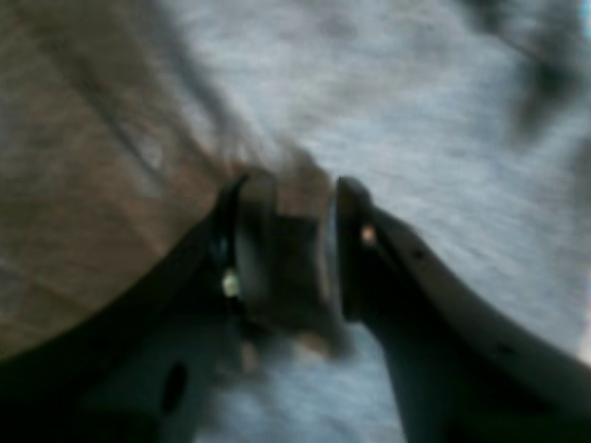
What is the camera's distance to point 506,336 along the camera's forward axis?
0.056 m

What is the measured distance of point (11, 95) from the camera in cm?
9.8

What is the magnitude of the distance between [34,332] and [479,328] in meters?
0.121

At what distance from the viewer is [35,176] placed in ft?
0.331

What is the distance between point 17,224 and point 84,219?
0.018 m

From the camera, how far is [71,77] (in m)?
0.102

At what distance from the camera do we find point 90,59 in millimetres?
103

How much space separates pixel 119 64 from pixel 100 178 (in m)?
0.036

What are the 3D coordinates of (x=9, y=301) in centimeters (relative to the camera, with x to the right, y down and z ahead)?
(-8.5, 2.4, 10.0)

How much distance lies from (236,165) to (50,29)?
66 millimetres

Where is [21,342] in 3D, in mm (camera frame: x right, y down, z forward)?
(-83, 37, 102)

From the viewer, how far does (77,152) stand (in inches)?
4.08

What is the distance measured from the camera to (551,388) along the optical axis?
0.046 meters

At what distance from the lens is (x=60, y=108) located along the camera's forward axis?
0.102 metres

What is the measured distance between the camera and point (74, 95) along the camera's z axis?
4.04 inches

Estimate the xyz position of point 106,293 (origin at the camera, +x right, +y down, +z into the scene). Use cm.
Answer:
(-5.9, 2.3, 10.7)

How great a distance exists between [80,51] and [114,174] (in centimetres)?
3.8
